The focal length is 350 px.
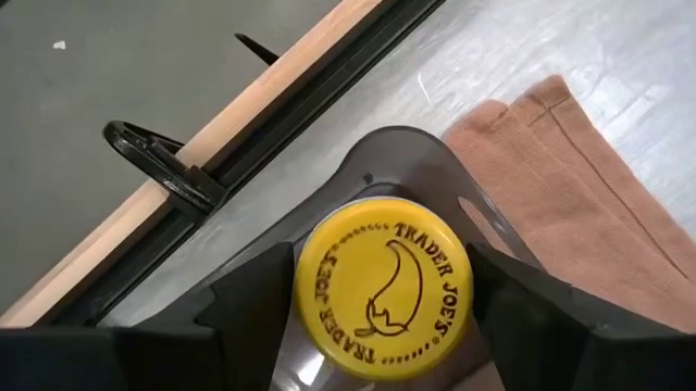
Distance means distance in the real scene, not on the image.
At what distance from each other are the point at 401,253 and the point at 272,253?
3.4cm

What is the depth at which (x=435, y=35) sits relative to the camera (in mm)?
212

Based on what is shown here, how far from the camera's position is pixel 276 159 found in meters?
0.215

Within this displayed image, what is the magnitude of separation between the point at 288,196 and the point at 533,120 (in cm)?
14.9

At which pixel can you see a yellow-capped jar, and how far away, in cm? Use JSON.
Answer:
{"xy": [381, 285], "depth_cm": 9.1}

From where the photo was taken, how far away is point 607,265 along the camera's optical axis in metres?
0.193

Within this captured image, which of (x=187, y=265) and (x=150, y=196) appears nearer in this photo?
(x=150, y=196)

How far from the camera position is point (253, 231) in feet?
0.698

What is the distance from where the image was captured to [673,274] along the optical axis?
0.191 meters

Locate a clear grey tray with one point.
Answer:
(419, 163)

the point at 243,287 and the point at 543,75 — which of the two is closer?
the point at 243,287

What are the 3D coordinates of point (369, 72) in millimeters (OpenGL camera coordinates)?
(12, 77, -214)

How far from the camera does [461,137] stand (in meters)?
0.199

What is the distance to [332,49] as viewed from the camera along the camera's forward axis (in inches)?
8.09

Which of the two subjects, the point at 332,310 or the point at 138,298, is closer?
the point at 332,310

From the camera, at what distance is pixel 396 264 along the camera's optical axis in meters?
0.091

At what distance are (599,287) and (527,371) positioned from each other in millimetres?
155

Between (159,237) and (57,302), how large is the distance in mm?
68

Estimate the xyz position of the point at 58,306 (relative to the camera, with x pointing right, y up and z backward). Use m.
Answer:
(-0.171, -0.064, -0.204)
